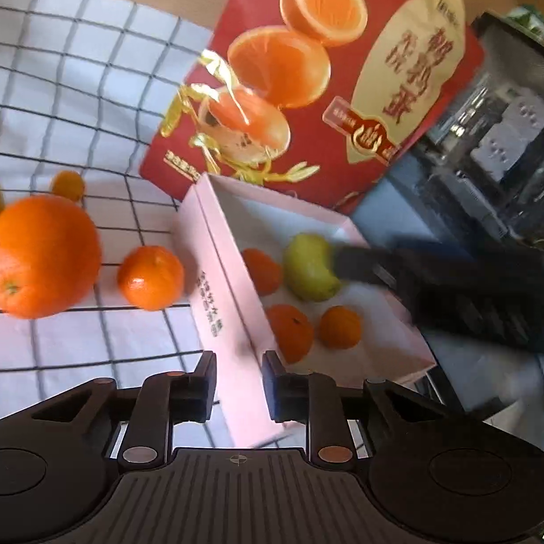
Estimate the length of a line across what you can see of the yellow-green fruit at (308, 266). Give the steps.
Actual span ≈ 6.8 cm
Opposite edges: (299, 233), (318, 301)
Span in pixels = √((318 − 299)² + (301 − 233)²) = 71 px
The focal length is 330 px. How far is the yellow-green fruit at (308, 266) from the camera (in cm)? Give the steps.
Depth = focal length × actual span ÷ span in pixels = 330 × 6.8 ÷ 71 = 31.6 cm
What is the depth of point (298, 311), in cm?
24.9
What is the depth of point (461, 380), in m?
0.300
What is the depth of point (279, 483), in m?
0.052
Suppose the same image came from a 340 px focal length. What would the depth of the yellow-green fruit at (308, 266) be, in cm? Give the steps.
Depth = focal length × actual span ÷ span in pixels = 340 × 6.8 ÷ 71 = 32.6 cm
